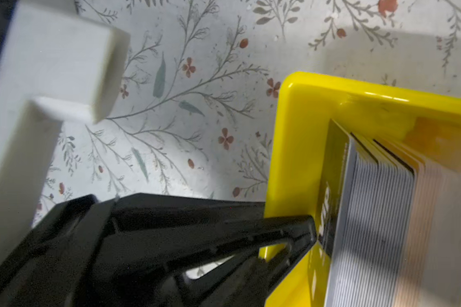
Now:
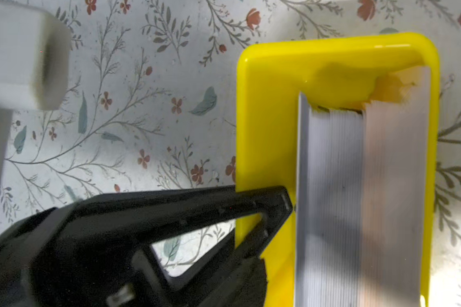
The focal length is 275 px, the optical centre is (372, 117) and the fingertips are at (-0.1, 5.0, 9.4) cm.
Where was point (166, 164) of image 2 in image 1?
[252, 150]
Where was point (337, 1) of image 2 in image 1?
out of view
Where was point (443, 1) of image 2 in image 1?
out of view
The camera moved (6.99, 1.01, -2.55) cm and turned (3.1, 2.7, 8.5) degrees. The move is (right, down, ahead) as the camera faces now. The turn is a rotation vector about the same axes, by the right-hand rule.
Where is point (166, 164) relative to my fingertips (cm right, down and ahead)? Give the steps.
In image 1: (252, 150)
Lens distortion: small
With the camera's turn undone = (252, 150) rotated by (-3.1, -2.7, -8.5) degrees = (243, 185)
Shift in x = 243 - 166 = 77 px
Pixels from centre = 243 - 372 = -129 px
Depth = (focal length * move right - pixels from centre * move ahead) / shift = (275 * 6.99 - (-129) * (-2.55)) / 77 = (1922.25 - 328.95) / 77 = 1593.3 / 77 = 20.7 cm
Right of the camera = (x - centre x) * depth / focal length = (166 - 372) * 20.7 / 275 = -15.5 cm
Down from the camera = (y - centre y) * depth / focal length = (164 - 117) * 20.7 / 275 = 3.5 cm
Offset = (right, down, depth) - fingertips = (-15.5, 3.5, 20.7) - (-0.1, 5.0, 9.4) = (-15.4, -1.5, 11.3) cm
Would closing now pinch that exact spot? no
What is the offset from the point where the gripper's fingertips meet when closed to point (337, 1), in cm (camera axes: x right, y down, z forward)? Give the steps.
In image 1: out of view, so can't triangulate
Depth by eye ~ 15.6 cm
Right of the camera ~ -2.0 cm
Down from the camera ~ -6.2 cm
Offset = (right, down, depth) - fingertips = (-2.0, -6.2, 15.6) - (-0.1, 5.0, 9.4) = (-1.9, -11.2, 6.2) cm
Would closing now pinch that exact spot? no
